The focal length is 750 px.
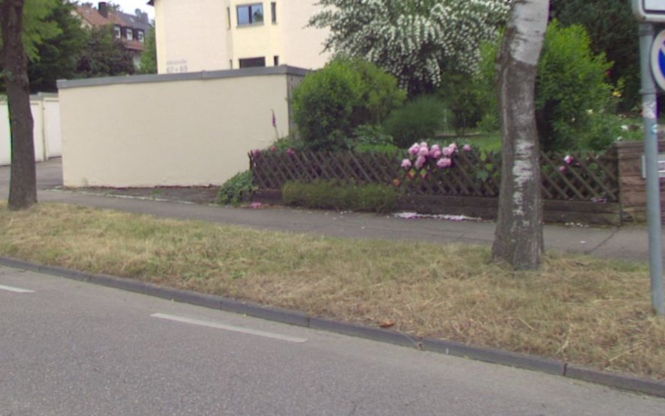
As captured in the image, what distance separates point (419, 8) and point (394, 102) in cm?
387

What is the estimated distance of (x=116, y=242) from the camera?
8796 mm

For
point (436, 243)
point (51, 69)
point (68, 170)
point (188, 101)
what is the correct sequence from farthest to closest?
point (51, 69) > point (68, 170) > point (188, 101) > point (436, 243)

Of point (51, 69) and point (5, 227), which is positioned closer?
point (5, 227)

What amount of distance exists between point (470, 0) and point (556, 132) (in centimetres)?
713

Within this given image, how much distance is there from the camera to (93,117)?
16.5m

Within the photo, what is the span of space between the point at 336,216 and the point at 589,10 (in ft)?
35.9

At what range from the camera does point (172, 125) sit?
1595 cm

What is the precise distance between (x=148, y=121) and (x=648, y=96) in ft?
41.4

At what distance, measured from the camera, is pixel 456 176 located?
10.8 metres

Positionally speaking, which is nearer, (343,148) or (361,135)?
(343,148)

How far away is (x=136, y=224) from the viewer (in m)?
10.1

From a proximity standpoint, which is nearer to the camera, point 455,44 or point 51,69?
point 455,44

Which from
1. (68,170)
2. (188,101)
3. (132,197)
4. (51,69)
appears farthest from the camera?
(51,69)

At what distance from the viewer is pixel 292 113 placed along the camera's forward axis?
15.4m

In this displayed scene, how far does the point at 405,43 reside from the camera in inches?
632

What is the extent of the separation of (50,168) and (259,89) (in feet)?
38.7

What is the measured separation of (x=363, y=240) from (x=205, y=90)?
8.32m

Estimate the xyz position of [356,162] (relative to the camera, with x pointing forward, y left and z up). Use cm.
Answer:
(1181, -35, 70)

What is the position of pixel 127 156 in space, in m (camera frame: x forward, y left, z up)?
(16.36, 4.62, 1.10)

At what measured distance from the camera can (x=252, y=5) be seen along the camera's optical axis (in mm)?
37553

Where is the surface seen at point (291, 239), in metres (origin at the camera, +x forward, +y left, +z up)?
(8.61, 0.49, -0.35)

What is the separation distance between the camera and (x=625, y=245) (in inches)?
337
